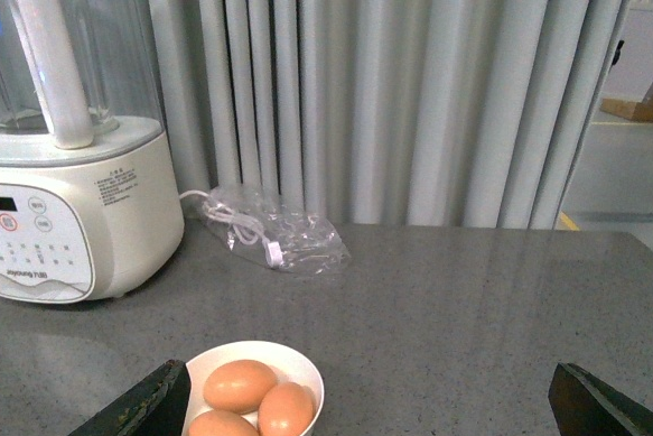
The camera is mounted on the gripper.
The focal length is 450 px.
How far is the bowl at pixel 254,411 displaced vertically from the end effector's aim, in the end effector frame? down by 20.3 centimetres
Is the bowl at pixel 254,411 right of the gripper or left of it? left
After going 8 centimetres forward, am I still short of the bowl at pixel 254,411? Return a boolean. true
